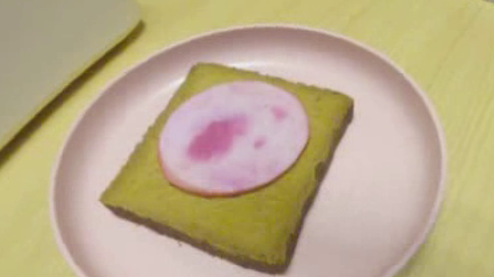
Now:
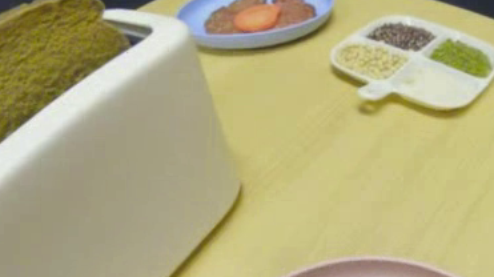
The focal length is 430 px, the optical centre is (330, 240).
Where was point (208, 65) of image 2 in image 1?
out of view
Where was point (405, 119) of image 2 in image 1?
out of view
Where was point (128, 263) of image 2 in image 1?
[33, 57]
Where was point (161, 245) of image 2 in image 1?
[64, 48]
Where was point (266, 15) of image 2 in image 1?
out of view
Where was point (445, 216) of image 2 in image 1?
[329, 21]
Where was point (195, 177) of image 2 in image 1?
out of view
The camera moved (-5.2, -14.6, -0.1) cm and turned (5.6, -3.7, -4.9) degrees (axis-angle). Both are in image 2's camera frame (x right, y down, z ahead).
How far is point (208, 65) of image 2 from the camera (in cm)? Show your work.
In image 1: out of view, so can't triangulate
Depth by eye ≈ 42.9 cm
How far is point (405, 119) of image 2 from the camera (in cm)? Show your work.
In image 1: out of view, so can't triangulate
Depth by eye ≈ 37.5 cm
